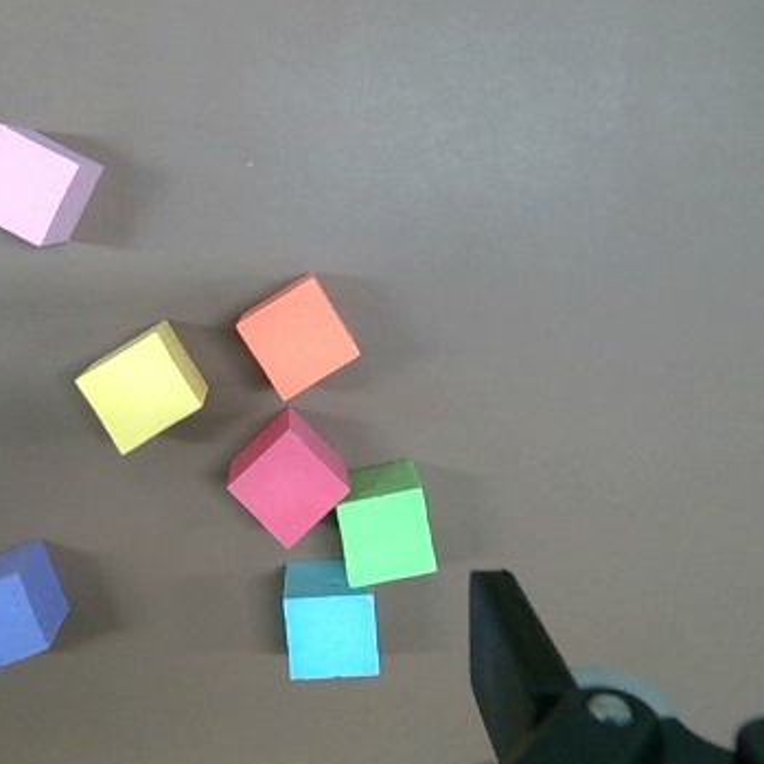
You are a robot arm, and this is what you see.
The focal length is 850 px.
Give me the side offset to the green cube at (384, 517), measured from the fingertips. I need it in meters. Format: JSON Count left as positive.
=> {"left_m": -0.084}
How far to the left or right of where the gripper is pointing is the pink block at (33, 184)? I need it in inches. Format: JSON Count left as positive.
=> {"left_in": 5.6}
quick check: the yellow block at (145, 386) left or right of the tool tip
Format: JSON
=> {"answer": "left"}
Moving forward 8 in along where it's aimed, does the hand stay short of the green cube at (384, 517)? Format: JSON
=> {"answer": true}
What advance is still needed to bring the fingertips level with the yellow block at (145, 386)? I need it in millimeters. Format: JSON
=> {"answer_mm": 389}
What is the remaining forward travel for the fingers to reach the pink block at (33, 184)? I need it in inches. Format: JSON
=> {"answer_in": 15.4}
